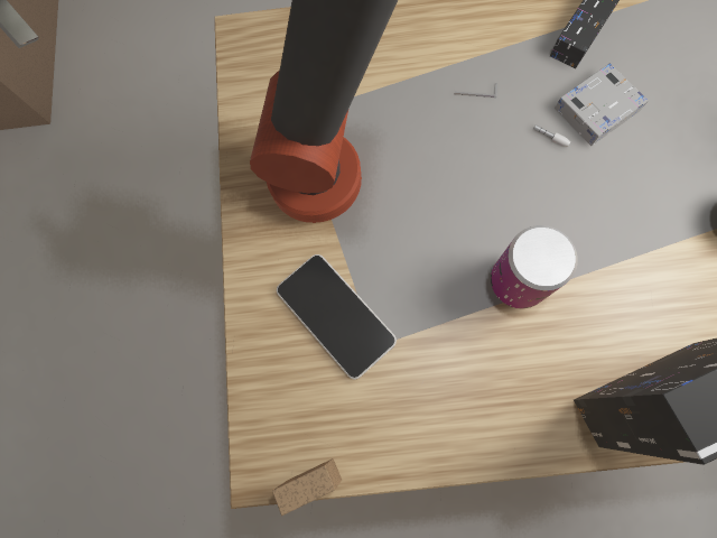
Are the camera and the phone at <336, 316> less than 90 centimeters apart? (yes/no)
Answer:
yes
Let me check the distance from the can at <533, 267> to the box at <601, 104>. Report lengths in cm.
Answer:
around 29.2 centimeters
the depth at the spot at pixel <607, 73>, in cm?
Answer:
around 70.8 centimeters
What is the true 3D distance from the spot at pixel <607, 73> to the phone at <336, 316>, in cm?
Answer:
around 49.5 centimeters
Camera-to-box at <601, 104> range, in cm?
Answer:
around 69.6 centimeters
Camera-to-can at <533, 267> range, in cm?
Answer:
around 55.8 centimeters
